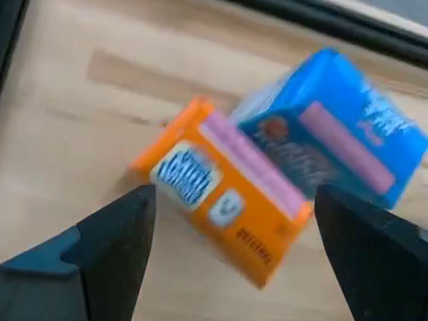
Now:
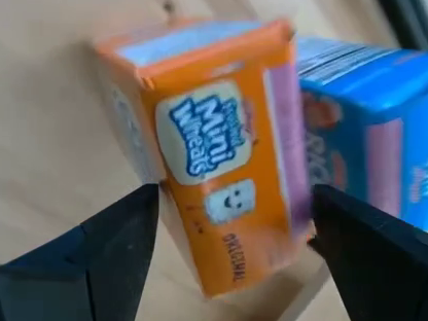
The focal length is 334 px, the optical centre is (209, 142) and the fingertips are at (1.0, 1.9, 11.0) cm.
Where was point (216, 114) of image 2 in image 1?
[184, 162]
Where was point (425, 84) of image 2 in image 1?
[321, 68]
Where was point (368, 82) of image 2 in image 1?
[289, 91]
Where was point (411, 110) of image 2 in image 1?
[320, 90]
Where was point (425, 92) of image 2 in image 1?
[323, 71]
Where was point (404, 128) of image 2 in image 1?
[323, 103]
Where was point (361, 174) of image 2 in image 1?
[325, 148]
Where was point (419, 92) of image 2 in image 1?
[317, 75]
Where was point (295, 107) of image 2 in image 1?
[230, 132]
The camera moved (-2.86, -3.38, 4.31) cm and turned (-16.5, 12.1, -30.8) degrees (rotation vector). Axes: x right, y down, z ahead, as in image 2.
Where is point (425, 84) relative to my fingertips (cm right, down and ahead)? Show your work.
In image 1: (321, 68)
Lens distortion: small
Without the rotation = (321, 68) rotated by (16.5, -12.1, 30.8) degrees = (303, 24)
Shift in x = 303 − 425 = -122 px
Pixels from centre = 303 − 209 = 94 px
Depth = (focal length × move right − pixels from centre × move ahead) / shift = (334 × (-2.86) − 94 × 4.31) / (-122) = (-955.24 − 405.14) / (-122) = -1360.38 / (-122) = 11.2 cm
Right of the camera = (x − centre x) × depth / focal length = (425 − 209) × 11.2 / 334 = 7.2 cm
Down from the camera = (y − centre y) × depth / focal length = (84 − 142) × 11.2 / 334 = -1.9 cm
From the fingertips = (right, down, depth) − fingertips = (7.2, -1.9, 11.2) − (1.0, 1.9, 11.0) = (6.2, -3.8, 0.2) cm
Between the fingers? no
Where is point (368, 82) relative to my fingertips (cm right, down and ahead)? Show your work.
In image 1: (289, 91)
Lens distortion: small
Without the rotation = (289, 91) rotated by (16.5, -12.1, 30.8) degrees = (264, 27)
Shift in x = 264 − 368 = -104 px
Pixels from centre = 264 − 209 = 55 px
Depth = (focal length × move right − pixels from centre × move ahead) / shift = (334 × (-2.86) − 55 × 4.31) / (-104) = (-955.24 − 237.05) / (-104) = -1192.29 / (-104) = 11.5 cm
Right of the camera = (x − centre x) × depth / focal length = (368 − 209) × 11.5 / 334 = 5.5 cm
Down from the camera = (y − centre y) × depth / focal length = (82 − 142) × 11.5 / 334 = -2.1 cm
From the fingertips = (right, down, depth) − fingertips = (5.5, -2.1, 11.5) − (1.0, 1.9, 11.0) = (4.5, -4.0, 0.5) cm
Between the fingers? no
